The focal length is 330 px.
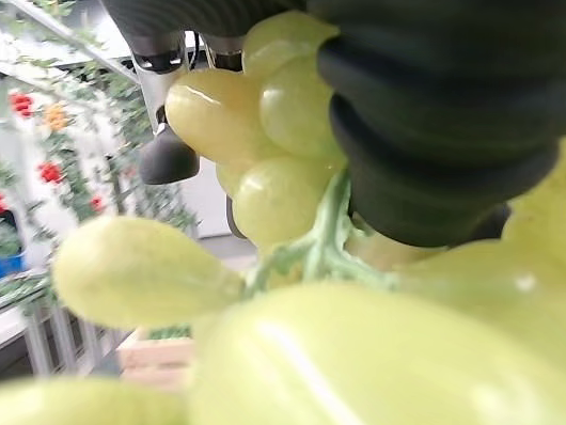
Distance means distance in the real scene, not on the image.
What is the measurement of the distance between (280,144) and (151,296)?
4.5cm

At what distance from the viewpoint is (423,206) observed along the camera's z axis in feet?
0.206

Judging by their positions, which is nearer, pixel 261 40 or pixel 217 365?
pixel 217 365

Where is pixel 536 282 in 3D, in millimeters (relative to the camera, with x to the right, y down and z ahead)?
(50, 14, 66)

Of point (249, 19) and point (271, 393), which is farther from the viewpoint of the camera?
point (249, 19)

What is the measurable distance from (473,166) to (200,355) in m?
0.061

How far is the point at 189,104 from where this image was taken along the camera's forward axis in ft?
0.285

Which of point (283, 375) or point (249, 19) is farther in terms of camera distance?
point (249, 19)

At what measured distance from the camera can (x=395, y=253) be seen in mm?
74

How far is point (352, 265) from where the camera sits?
73 mm

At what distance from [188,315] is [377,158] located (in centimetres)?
4.8

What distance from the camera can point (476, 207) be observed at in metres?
0.061

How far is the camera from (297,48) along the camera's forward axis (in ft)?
0.262

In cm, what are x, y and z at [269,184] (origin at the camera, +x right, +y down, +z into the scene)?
(-0.3, -0.7, 8.1)

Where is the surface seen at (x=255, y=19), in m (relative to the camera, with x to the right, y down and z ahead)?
(-0.007, -0.046, 0.084)

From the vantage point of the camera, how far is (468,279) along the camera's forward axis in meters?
0.069

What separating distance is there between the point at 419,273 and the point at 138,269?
0.193 ft

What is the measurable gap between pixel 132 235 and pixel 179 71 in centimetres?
7.2

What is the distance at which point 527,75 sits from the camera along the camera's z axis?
4.9 centimetres

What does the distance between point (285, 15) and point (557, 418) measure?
9.3 cm

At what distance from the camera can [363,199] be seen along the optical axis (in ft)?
0.227
